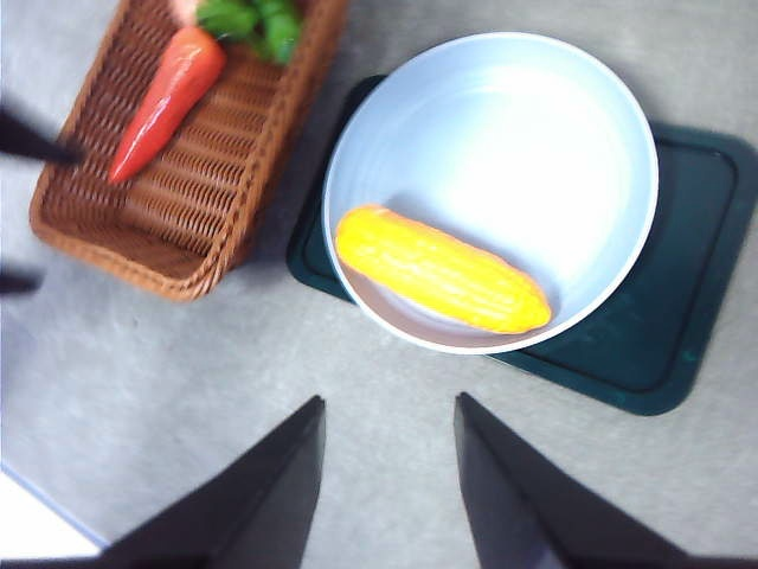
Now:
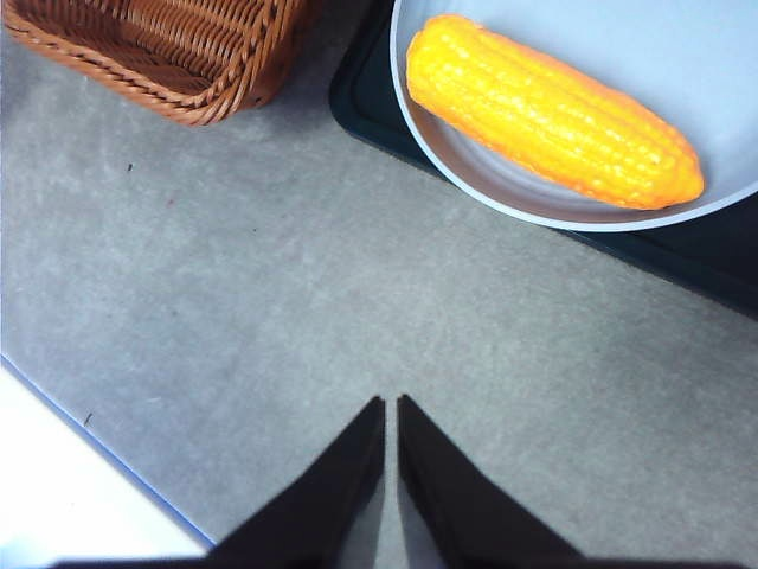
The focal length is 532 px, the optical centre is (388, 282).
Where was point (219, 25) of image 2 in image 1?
[198, 210]
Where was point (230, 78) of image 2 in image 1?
[209, 265]
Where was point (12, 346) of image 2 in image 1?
[45, 482]
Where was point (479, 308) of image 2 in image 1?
[413, 414]
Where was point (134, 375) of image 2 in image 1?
[149, 496]
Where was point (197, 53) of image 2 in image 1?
[183, 233]
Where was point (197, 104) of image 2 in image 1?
[185, 286]
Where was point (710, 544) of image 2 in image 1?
out of view
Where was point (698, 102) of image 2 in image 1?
[547, 247]
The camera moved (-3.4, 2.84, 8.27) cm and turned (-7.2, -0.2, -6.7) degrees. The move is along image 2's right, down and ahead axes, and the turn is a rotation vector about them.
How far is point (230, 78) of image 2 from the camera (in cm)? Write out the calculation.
In image 1: (209, 265)
Lens distortion: small
With the camera's turn undone = (209, 265) rotated by (7.2, 0.2, 6.7) degrees = (216, 177)
Shift in y = 177 - 78 = 99 px
Pixels from centre = 177 - 282 = -105 px
Depth = (focal length × move down - pixels from centre × move ahead) / shift = (532 × 2.84 - (-105) × 8.27) / 99 = (1510.88 - (-868.35)) / 99 = 2379.23 / 99 = 24.0 cm
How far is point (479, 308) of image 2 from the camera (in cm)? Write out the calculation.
In image 1: (413, 414)
Lens distortion: small
With the camera's turn undone = (413, 414) rotated by (7.2, 0.2, 6.7) degrees = (403, 347)
Shift in x = 403 - 479 = -76 px
Pixels from centre = 403 - 388 = 15 px
Depth = (focal length × move right - pixels from centre × move ahead) / shift = (532 × (-3.4) - 15 × 8.27) / (-76) = (-1808.8 - 124.05) / (-76) = -1932.85 / (-76) = 25.4 cm
